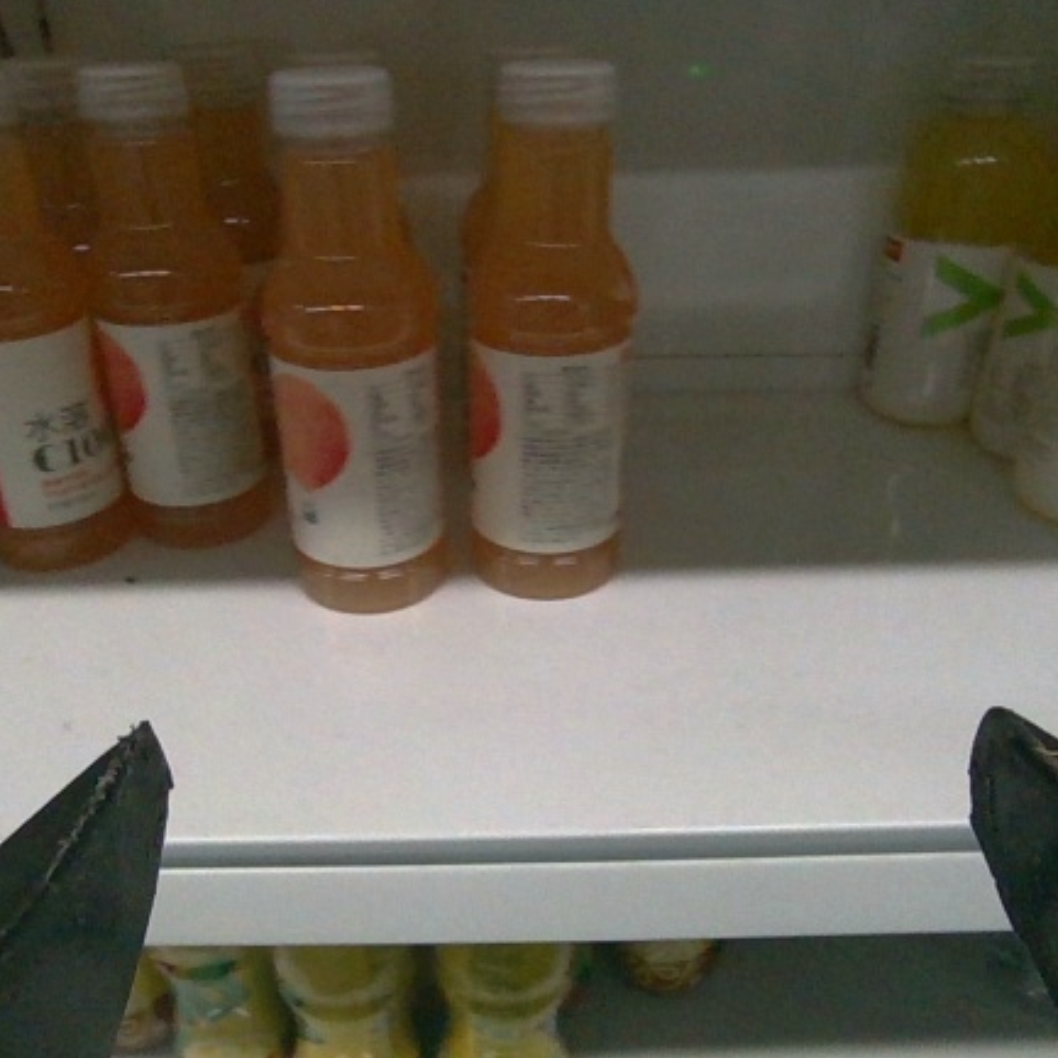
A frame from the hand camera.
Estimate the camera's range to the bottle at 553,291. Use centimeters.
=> 34.7 cm from the camera.
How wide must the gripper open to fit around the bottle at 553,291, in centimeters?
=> Best guess: 5.8 cm.
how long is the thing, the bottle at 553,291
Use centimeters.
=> 19.7 cm or so.
